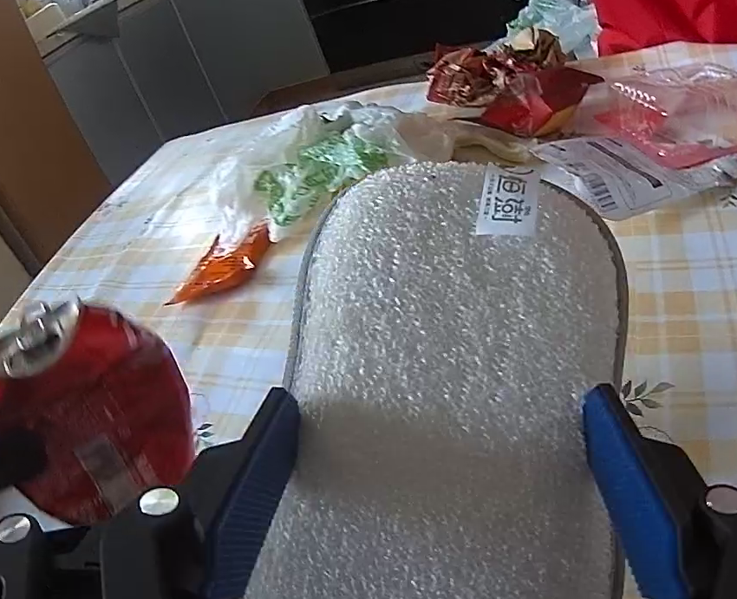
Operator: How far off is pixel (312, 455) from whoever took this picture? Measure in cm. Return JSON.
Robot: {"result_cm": 11.7}
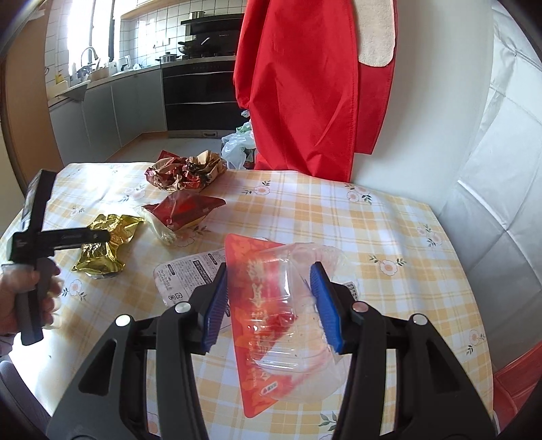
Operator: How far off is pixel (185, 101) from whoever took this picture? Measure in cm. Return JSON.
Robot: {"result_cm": 157.2}
